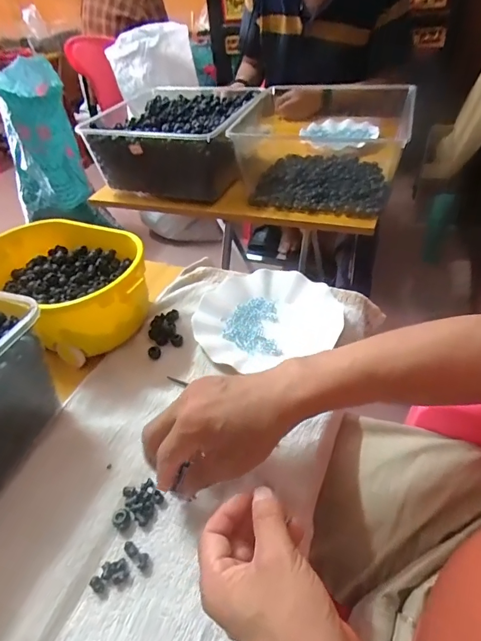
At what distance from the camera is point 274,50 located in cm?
125.4

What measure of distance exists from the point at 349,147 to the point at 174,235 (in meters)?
0.936

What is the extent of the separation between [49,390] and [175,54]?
1.287 meters

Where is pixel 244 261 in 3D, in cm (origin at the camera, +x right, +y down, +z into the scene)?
(1.3, -19.8, 140.7)

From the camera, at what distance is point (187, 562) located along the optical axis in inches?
13.47

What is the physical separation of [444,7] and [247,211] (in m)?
1.331

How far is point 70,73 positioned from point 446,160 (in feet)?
6.769

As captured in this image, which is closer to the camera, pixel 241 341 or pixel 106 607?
pixel 106 607

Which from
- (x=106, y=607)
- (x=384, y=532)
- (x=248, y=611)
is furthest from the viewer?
(x=384, y=532)

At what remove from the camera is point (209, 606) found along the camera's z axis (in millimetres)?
270

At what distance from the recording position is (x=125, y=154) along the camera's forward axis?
829mm

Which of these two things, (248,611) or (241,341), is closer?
(248,611)

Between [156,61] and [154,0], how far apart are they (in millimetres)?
621

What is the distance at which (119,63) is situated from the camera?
1.329 m

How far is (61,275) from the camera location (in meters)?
0.555

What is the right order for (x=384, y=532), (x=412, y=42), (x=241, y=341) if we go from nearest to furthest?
(x=384, y=532), (x=241, y=341), (x=412, y=42)

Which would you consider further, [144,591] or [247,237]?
[247,237]

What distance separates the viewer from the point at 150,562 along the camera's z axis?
341mm

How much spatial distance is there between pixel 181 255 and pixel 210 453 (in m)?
1.366

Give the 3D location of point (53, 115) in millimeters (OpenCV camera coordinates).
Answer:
(-598, -655, 1333)

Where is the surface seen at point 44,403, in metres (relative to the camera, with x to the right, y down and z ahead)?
(-0.209, 0.088, 0.444)

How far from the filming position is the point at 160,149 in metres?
0.773

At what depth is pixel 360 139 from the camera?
0.961m
